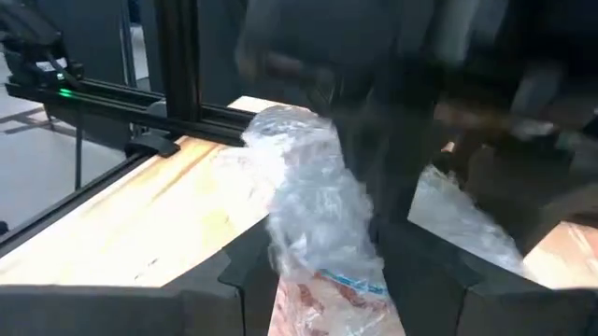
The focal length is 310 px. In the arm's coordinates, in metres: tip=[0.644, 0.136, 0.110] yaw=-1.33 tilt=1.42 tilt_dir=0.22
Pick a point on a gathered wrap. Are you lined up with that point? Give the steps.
Gathered wrap: at (322, 247)
Going straight down, the gripper lands at: (331, 222)
Error right in the image ≈ -0.003 m
Error up in the image ≈ -0.009 m
Image right, in the arm's axes = (cos(yaw), sin(yaw)) = (cos(-1.33), sin(-1.33)) = (0.238, -0.971)
Image up, in the arm's axes = (-sin(yaw), cos(yaw)) = (0.971, 0.238)
Move = error right × image right + error up × image up = -0.003 × (0.238, -0.971) + (-0.009) × (0.971, 0.238) = (-0.009, 0.001) m
Target = tip + move = (0.644, 0.136) + (-0.009, 0.001) = (0.635, 0.137) m
Distance to move = √((-0.009)² + 0.001²) = 0.009 m
Lined up (within 0.02 m)? 0.009 < 0.02, so yes
